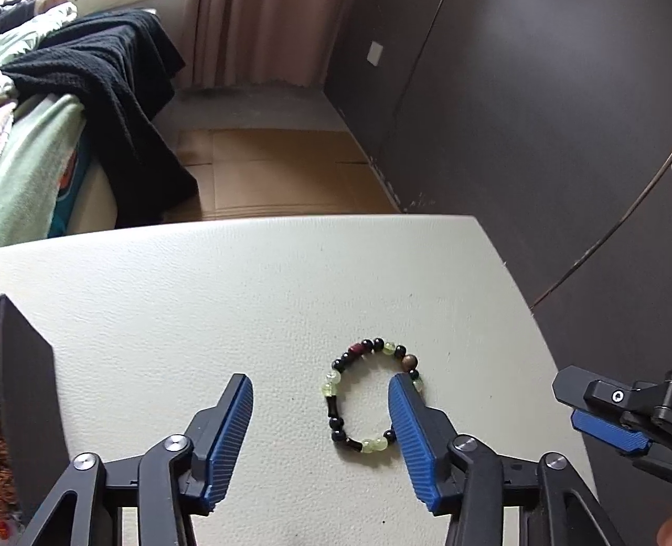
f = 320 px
estimated depth of the spot at (400, 185) (cm) = 99.2
estimated depth of the white table at (210, 299) (cm) = 18.0
estimated depth of the spot at (282, 38) (cm) = 112.6
